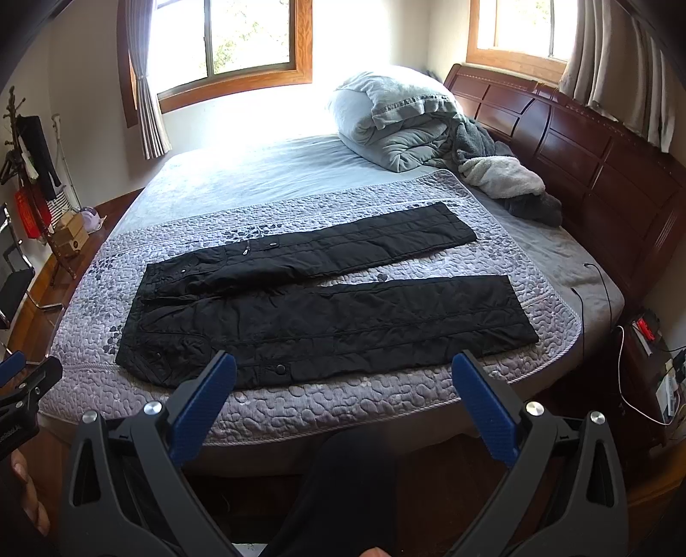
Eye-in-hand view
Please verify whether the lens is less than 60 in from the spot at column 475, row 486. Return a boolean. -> true
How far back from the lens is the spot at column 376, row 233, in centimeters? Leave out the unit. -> 70.6
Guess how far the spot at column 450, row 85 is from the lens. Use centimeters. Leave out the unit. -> 138.2
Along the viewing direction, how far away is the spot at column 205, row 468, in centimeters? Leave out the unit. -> 39.4
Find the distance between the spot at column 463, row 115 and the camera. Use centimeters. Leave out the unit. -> 98.3
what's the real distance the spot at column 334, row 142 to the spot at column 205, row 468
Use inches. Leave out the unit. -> 61.3
